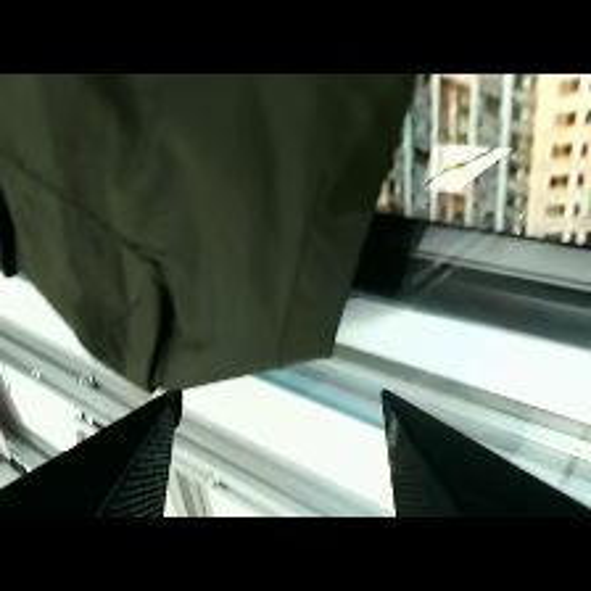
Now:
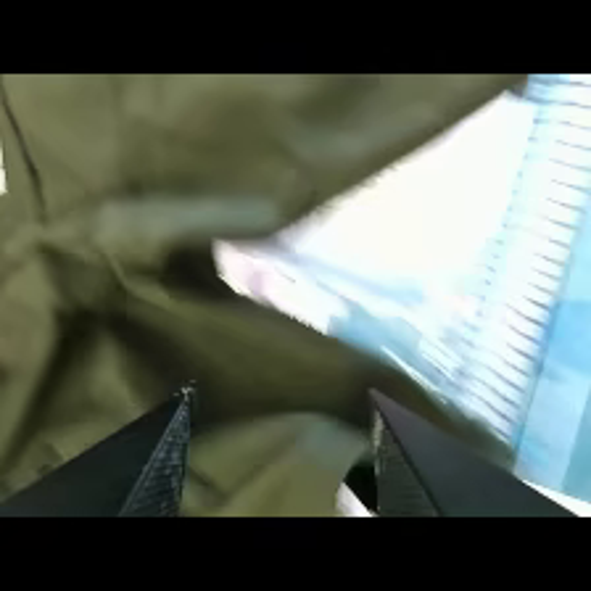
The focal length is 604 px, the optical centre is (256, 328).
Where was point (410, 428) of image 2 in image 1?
on the gripper
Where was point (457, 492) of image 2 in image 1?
on the gripper
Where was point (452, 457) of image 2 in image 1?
on the gripper
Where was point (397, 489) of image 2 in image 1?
on the gripper
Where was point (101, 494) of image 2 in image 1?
on the gripper
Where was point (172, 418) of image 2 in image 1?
on the gripper
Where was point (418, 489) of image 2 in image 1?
on the gripper
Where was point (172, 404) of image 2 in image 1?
on the gripper
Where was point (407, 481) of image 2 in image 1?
on the gripper
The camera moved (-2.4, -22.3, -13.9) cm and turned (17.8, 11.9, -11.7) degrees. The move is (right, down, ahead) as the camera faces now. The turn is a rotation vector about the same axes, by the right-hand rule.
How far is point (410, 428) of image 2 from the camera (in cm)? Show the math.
Same point in image 1: it moves with the camera, so can't triangulate
Depth by eye ≈ 13.8 cm
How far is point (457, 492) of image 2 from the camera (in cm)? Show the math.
Same point in image 1: it moves with the camera, so can't triangulate
Depth by eye ≈ 10.9 cm
